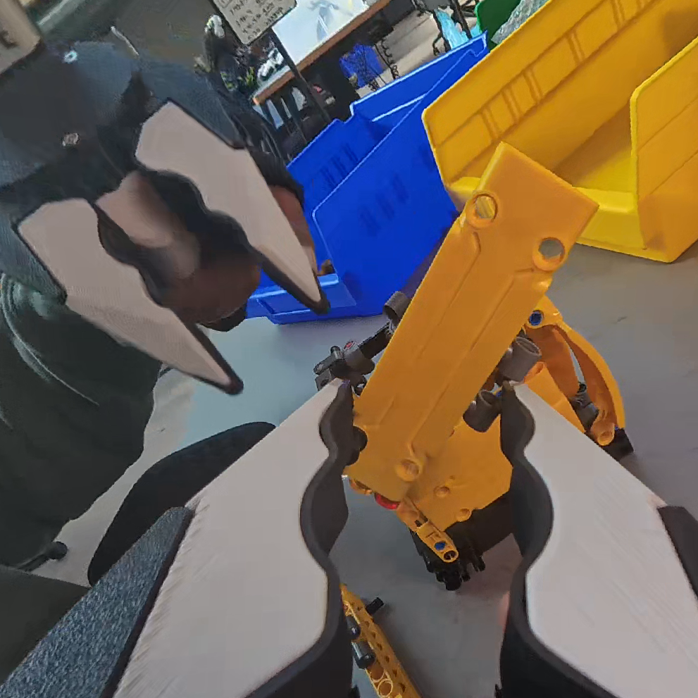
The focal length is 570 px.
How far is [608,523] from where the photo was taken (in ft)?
0.27

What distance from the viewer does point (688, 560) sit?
7.2 centimetres

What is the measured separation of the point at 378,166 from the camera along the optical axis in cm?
49.3

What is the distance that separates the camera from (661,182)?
0.28 meters

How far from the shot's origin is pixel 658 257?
0.32 metres

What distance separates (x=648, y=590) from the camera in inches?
2.67

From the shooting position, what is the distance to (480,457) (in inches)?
8.23

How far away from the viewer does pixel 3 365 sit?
38.0 centimetres
